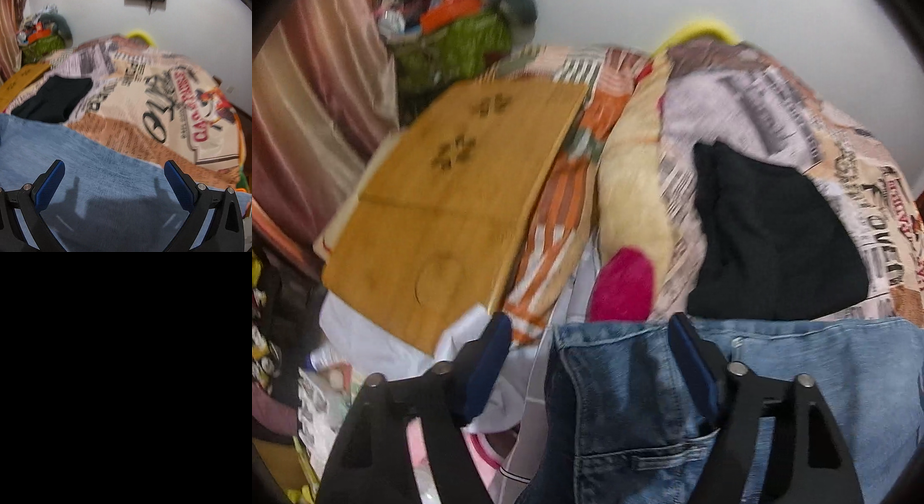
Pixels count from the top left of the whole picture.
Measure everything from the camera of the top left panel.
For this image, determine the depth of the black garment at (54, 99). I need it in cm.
32.3 cm.
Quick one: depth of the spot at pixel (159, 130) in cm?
22.0 cm.
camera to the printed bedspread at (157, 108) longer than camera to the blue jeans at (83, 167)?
Yes.
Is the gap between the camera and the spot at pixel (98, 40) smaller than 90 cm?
Yes.
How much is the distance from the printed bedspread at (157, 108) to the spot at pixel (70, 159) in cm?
18.7 cm.
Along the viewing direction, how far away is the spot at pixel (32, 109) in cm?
29.1 cm.
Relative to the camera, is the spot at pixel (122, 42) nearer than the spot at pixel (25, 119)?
No.
